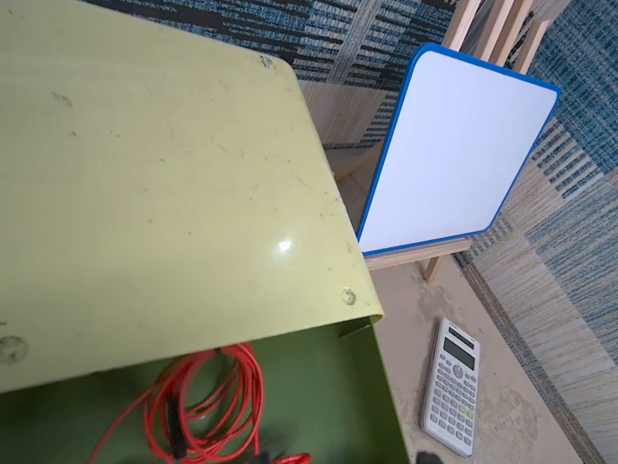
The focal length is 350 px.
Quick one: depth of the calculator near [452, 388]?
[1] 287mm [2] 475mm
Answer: 2
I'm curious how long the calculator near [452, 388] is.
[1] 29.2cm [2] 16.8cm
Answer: 2
